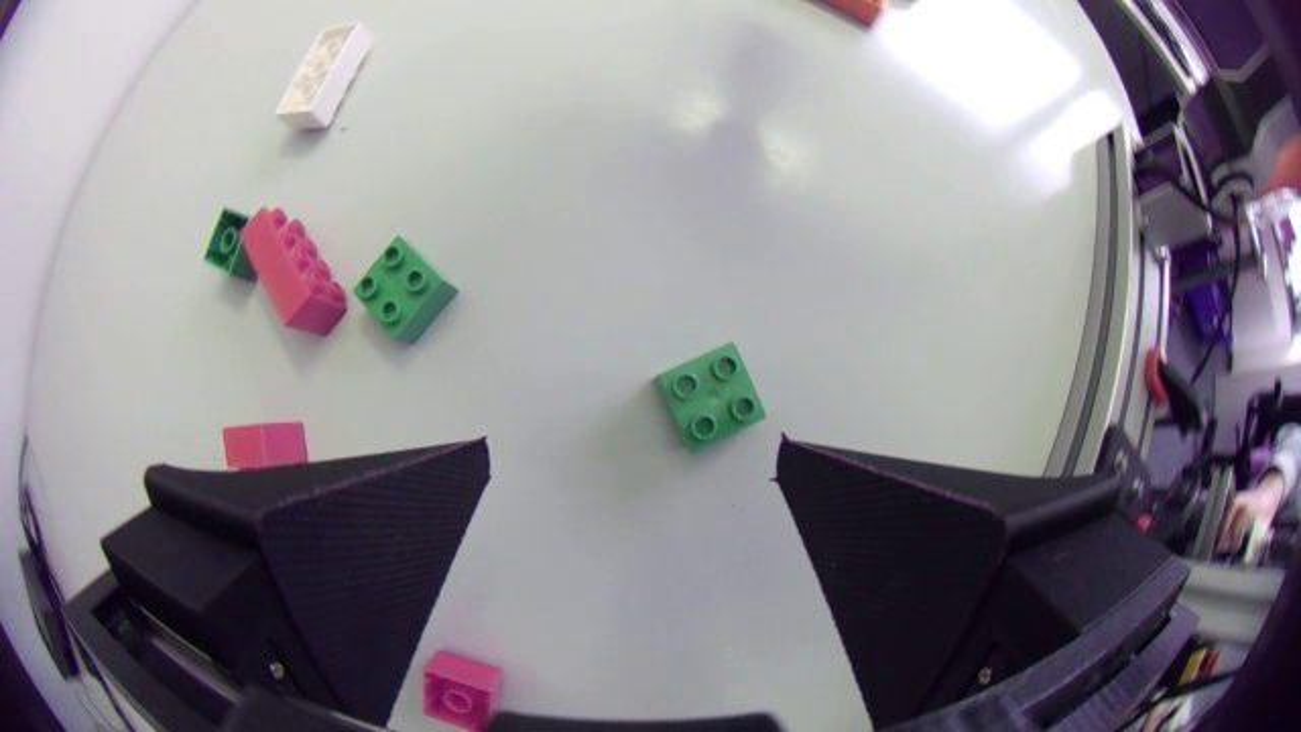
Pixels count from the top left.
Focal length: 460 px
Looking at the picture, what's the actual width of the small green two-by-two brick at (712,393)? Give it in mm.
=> 31mm
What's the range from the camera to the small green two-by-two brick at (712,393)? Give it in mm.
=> 163mm
